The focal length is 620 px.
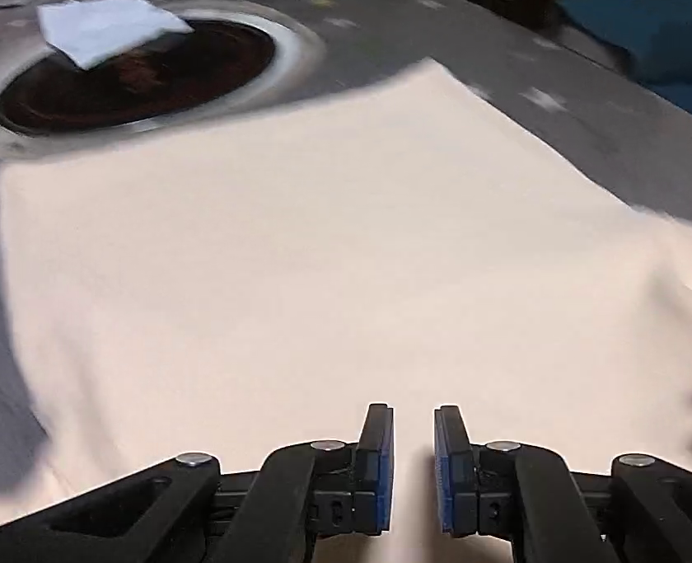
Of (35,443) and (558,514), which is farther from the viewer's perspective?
(35,443)

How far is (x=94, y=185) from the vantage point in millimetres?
293

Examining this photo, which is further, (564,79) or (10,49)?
(10,49)

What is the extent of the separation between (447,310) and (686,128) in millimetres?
274

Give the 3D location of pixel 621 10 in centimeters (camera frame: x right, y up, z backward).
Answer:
(56.8, 57.4, -110.3)

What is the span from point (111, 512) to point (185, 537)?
1.1cm

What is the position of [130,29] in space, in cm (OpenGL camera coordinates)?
(-20.6, 23.1, -51.2)

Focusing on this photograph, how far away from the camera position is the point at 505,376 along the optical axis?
20.6 cm

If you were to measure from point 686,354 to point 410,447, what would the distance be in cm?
11.1

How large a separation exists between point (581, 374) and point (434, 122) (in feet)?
0.623

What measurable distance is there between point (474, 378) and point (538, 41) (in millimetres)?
397

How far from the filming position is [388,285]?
0.242 meters

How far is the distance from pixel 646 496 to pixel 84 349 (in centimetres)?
19.5

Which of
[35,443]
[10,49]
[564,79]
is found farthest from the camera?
[10,49]

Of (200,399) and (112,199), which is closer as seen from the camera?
(200,399)

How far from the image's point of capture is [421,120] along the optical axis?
1.132 feet

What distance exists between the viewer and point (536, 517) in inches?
3.02

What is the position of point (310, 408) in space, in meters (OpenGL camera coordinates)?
(-0.012, -0.041, -0.197)

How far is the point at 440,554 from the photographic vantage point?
0.158m

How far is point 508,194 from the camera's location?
0.290 metres

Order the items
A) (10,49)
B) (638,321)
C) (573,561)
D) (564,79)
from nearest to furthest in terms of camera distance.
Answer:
(573,561), (638,321), (564,79), (10,49)

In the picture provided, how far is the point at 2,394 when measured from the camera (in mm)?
204

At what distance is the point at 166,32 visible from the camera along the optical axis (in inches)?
20.12
